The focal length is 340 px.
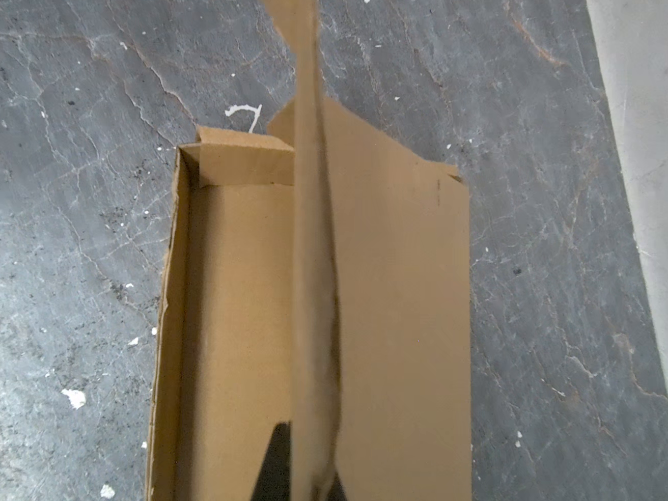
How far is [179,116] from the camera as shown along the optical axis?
0.667ft

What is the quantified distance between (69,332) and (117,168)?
90 millimetres

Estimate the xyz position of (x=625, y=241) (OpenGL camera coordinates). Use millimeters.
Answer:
(296, 9, -385)

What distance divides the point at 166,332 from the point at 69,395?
6.0cm

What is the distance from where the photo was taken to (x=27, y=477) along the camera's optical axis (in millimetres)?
164

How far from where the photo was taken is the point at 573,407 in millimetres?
341

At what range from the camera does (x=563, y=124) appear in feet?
1.159

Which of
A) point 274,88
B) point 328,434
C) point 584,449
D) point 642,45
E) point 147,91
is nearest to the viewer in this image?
point 328,434

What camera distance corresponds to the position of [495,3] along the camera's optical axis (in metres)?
0.323

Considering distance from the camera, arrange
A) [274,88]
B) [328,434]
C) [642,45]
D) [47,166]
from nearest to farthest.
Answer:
[328,434], [47,166], [274,88], [642,45]

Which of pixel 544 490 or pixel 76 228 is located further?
pixel 544 490

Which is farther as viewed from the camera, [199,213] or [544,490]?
[544,490]

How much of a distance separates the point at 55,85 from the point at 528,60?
0.379 meters

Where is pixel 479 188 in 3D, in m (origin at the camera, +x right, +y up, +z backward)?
(0.120, 0.049, -0.304)

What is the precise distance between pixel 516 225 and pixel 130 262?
1.011ft

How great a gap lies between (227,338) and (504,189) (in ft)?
0.856

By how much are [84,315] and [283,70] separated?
191mm

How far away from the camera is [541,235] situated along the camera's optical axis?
334 millimetres

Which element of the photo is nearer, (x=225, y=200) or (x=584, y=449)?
(x=225, y=200)

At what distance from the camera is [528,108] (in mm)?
334

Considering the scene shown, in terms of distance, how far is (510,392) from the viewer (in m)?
0.309

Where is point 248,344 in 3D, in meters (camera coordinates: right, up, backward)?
(-0.052, -0.053, -0.202)

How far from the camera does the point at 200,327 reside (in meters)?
0.196
